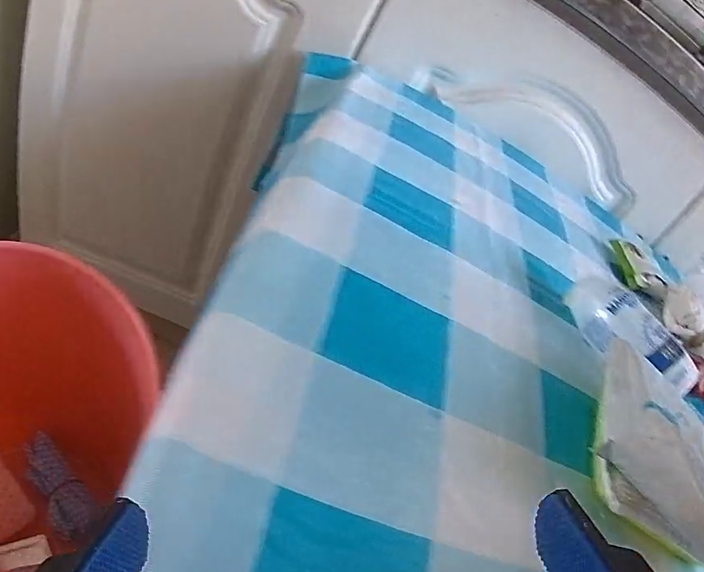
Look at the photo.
Comparing how far point (x=133, y=199) and point (x=159, y=33) are from the camera, the nearer is point (x=159, y=33).
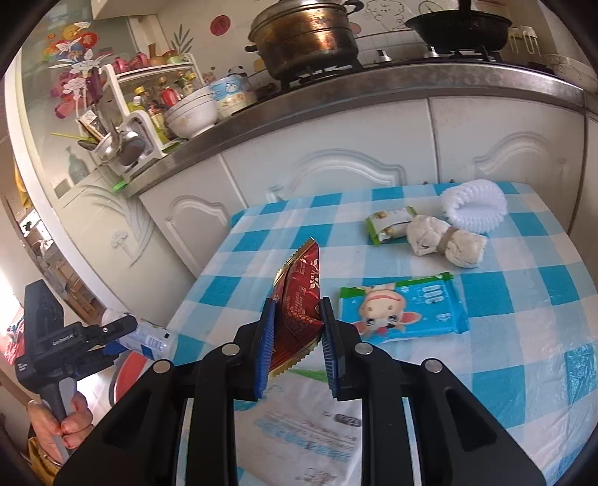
Comparing how far point (x=204, y=324) and point (x=416, y=420) are from the camera, the nearer is point (x=416, y=420).
